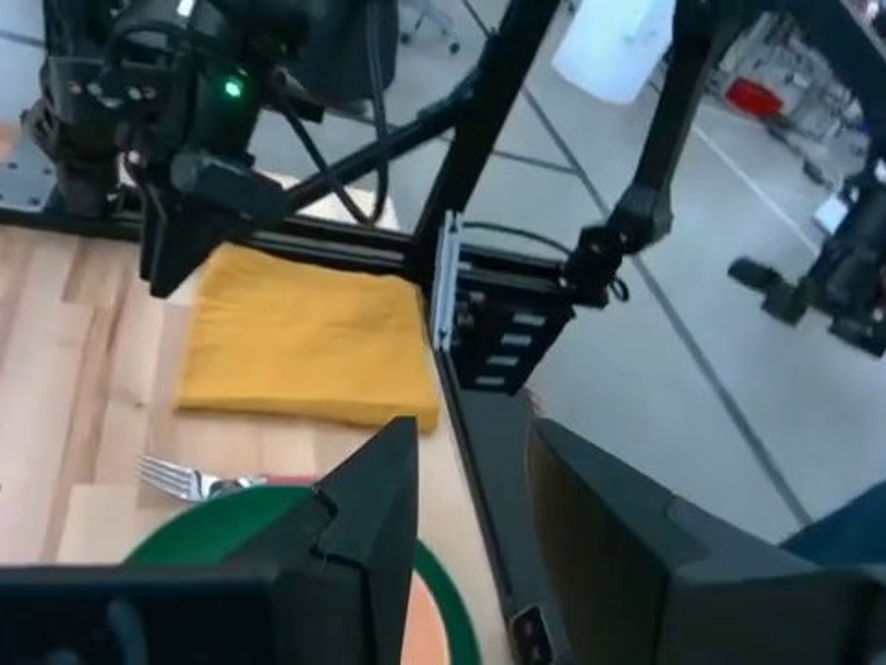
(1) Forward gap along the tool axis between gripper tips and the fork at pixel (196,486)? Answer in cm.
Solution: Roughly 32.0 cm.
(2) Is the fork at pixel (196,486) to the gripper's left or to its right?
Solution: Left!
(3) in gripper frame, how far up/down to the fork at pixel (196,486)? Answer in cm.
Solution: Down: 22.4 cm.
